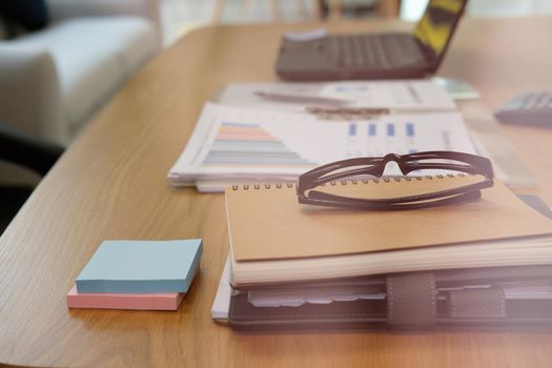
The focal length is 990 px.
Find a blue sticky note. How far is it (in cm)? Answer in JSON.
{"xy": [141, 266], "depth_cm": 67.0}
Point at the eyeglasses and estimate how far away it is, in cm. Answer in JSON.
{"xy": [407, 168], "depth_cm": 69.4}
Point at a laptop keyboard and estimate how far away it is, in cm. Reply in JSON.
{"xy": [373, 50], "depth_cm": 119.0}
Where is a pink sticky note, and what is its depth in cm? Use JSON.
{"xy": [125, 301], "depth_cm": 65.7}
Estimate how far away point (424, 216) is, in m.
0.66
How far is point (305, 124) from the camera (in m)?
0.92
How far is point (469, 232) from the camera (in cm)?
63.8
